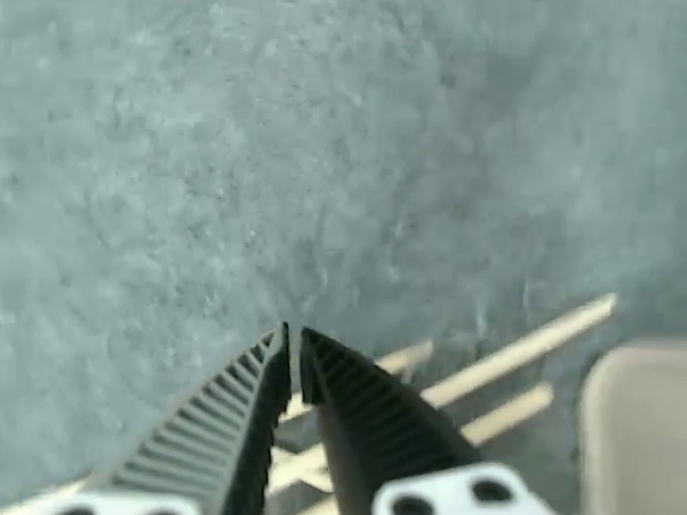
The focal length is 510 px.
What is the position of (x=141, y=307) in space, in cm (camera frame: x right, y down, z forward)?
(-5.6, 1.4, 14.4)

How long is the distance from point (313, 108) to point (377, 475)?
0.10 m

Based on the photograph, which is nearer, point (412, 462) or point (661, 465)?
point (412, 462)

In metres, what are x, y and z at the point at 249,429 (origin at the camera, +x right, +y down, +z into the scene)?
(-0.017, 0.031, 0.091)

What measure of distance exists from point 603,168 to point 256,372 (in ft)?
0.37

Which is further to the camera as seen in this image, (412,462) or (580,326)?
(580,326)

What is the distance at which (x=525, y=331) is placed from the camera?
142 millimetres

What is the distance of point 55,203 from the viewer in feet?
0.48

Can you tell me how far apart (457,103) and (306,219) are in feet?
0.18

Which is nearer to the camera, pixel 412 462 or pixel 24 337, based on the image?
pixel 412 462

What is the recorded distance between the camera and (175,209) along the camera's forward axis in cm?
14.5

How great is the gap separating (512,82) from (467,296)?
6.3 cm

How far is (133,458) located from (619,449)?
0.401 ft

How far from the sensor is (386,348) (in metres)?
0.14

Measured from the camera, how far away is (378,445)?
87mm

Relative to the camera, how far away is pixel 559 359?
0.465ft

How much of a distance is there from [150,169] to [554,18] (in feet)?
0.41

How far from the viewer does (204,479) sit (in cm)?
8.0

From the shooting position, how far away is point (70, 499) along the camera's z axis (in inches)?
2.83

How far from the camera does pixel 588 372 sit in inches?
5.57

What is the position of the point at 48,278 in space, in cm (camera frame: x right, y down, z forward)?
(-8.3, 0.6, 14.4)
